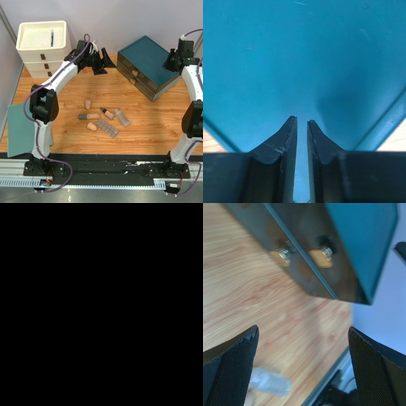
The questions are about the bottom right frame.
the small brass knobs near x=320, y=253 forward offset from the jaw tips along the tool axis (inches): 5.2
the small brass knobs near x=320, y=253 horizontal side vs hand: right
